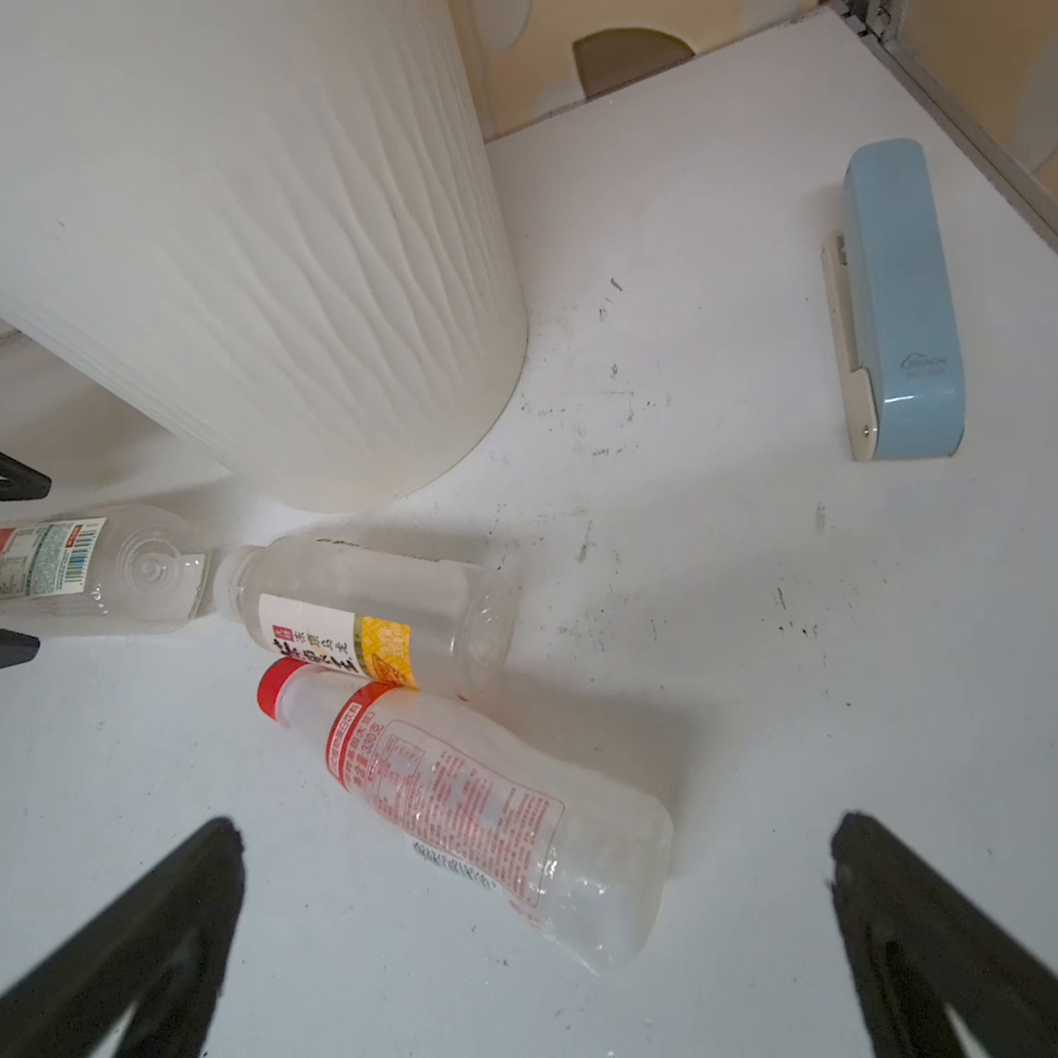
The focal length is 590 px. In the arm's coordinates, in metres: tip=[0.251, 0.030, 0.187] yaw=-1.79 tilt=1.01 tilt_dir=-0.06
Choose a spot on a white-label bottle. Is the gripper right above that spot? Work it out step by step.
White-label bottle: at (545, 831)
Spot straight below the gripper: (620, 864)
Error right in the image: about -0.025 m
Error up in the image: about 0.009 m
Image right, in the arm's axes = (cos(yaw), sin(yaw)) = (cos(-1.79), sin(-1.79)) = (-0.217, -0.976)
Image up, in the arm's axes = (-sin(yaw), cos(yaw)) = (0.976, -0.217)
Move = error right * image right + error up * image up = -0.025 * (-0.217, -0.976) + 0.009 * (0.976, -0.217) = (0.014, 0.022) m
New position = tip + move = (0.251, 0.030) + (0.014, 0.022) = (0.265, 0.052) m
Distance to move = sqrt(0.014^2 + 0.022^2) = 0.026 m
Lined up (within 0.02 m)? 0.026 >= 0.02, so no
